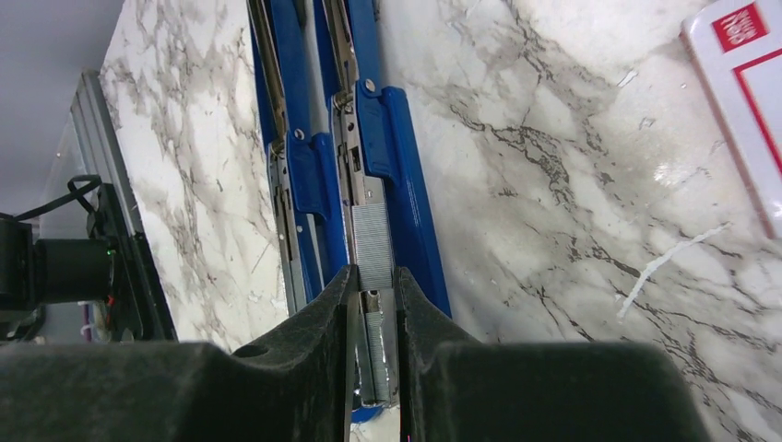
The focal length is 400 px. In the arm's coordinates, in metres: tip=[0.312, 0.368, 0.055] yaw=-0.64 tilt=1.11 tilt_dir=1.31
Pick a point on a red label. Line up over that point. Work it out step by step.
Red label: pixel (740, 28)
Spot straight below the gripper: (388, 273)
Offset right in the picture ≈ 0.109 m
Offset up in the picture ≈ 0.068 m
Picture right, in the arm's axes = (cos(yaw), sin(yaw)) = (cos(-0.64), sin(-0.64)) = (0.802, -0.597)
Picture up, in the arm's axes = (-sin(yaw), cos(yaw)) = (0.597, 0.802)
Move = offset right × picture right + offset up × picture up = 0.109 × (0.802, -0.597) + 0.068 × (0.597, 0.802) = (0.128, -0.011) m
Target = tip + move = (0.312, 0.368) + (0.128, -0.011) = (0.440, 0.357) m
Distance to move = √(0.128² + (-0.011)²) = 0.128 m
Already lined up (within 0.02 m)? 0.128 ≥ 0.02, so no
